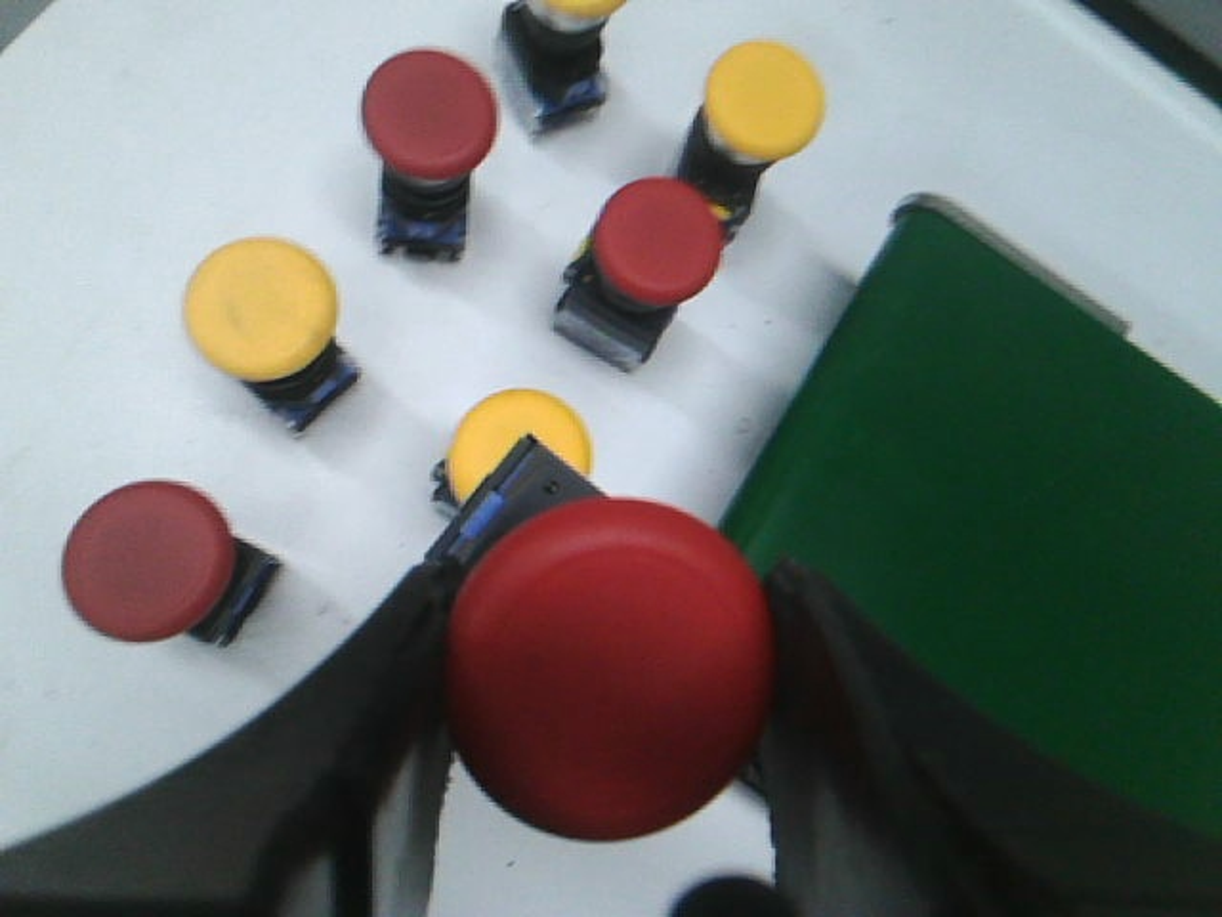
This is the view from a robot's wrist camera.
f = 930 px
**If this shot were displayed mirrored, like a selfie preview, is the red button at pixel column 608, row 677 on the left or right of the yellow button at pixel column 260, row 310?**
left

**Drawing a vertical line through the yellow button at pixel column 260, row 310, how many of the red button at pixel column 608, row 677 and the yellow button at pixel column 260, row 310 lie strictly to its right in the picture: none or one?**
one

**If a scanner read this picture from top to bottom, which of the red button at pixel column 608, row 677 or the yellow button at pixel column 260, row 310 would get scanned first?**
the yellow button

